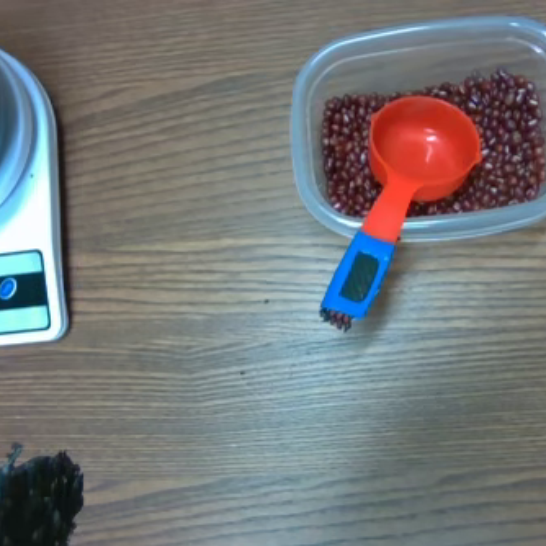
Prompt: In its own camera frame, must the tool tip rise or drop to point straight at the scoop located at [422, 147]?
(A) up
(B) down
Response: A

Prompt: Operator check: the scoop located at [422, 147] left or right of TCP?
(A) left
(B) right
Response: B

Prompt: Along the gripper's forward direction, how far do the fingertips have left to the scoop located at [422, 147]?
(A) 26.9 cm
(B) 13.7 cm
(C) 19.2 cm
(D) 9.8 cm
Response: A

